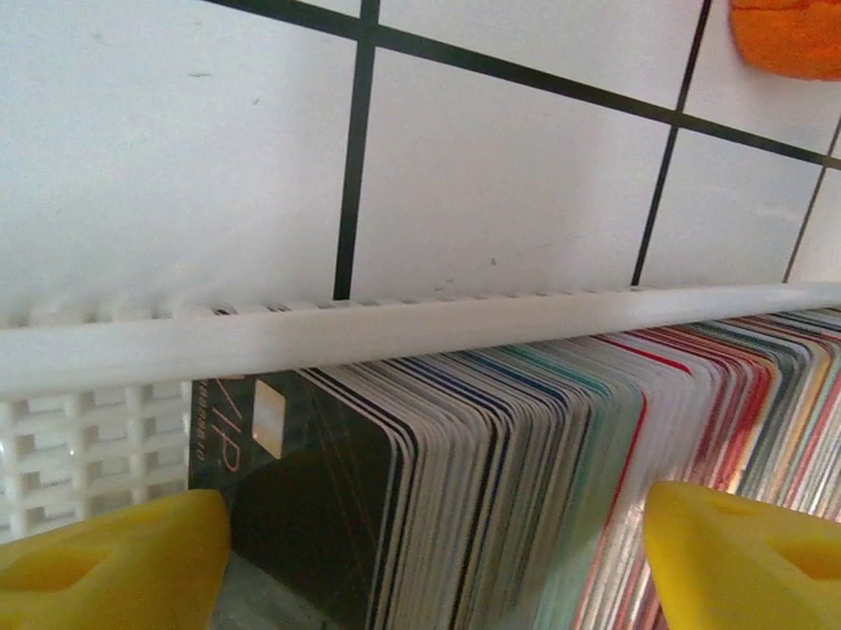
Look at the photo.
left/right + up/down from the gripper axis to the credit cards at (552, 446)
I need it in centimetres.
right by 1.7 cm, up by 2.2 cm
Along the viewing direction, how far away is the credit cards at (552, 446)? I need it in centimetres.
7.6 cm
